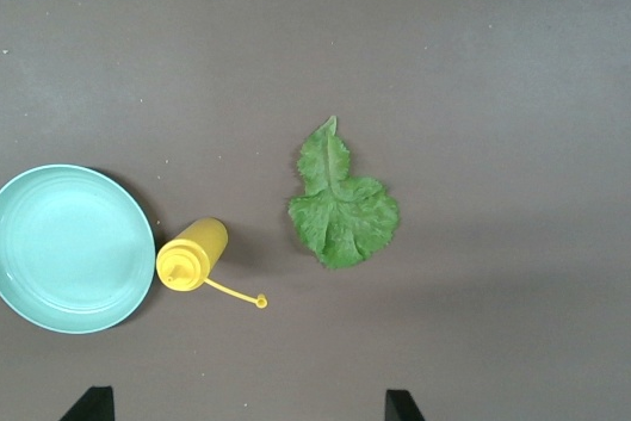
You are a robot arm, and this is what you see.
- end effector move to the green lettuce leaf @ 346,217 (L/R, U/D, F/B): 85 millimetres right, then 34 millimetres up, then 374 millimetres forward
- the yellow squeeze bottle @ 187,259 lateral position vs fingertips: 70 millimetres left
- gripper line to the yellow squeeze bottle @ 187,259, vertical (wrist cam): 10 millimetres up
